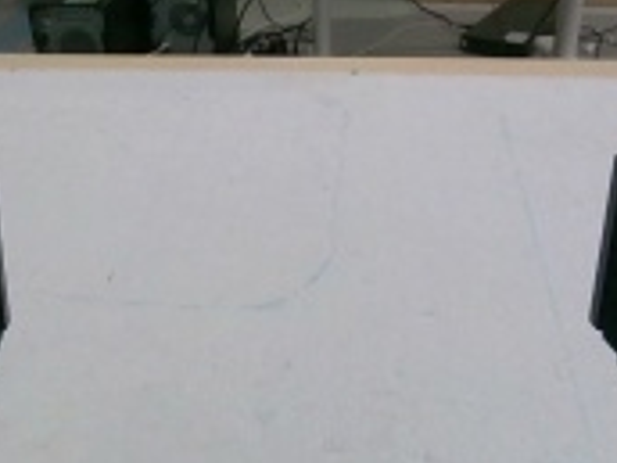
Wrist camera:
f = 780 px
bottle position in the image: No bottle in this image
farthest of the spot at (274,5) and the spot at (561,16): The spot at (274,5)
the bare white foam board at (231,270) ↔ the spot at (116,367) distance: 58 mm
